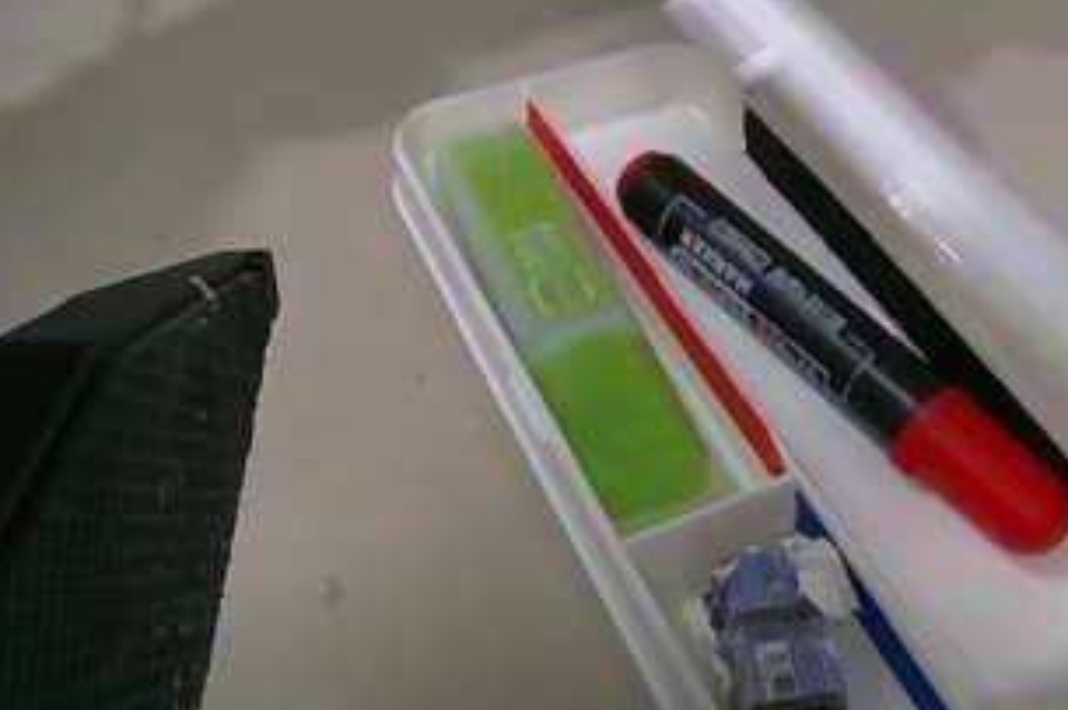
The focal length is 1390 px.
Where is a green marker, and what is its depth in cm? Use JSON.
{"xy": [509, 215], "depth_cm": 30.7}
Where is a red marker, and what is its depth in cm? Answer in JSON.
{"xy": [922, 421], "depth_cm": 25.5}
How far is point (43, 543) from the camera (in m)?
0.065
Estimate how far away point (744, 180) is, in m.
0.327
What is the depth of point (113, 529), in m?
0.072
